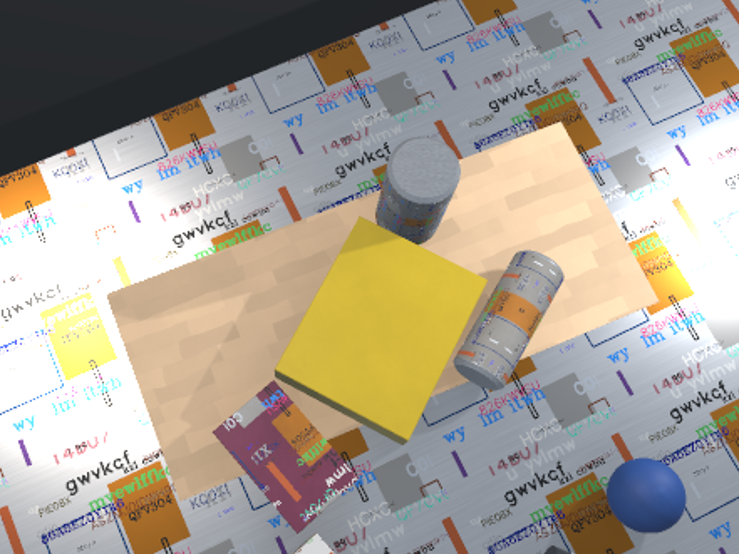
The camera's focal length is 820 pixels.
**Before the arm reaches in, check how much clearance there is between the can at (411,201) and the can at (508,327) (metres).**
0.08

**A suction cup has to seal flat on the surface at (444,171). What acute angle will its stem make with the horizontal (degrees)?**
90

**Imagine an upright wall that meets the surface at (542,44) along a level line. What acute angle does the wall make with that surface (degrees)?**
90

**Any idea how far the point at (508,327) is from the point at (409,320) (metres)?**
0.09

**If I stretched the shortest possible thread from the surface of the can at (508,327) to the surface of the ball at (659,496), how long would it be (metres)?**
0.12

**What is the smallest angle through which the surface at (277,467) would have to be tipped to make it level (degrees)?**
0

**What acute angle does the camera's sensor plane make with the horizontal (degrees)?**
18

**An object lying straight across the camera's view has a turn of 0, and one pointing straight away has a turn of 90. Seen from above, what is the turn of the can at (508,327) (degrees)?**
59

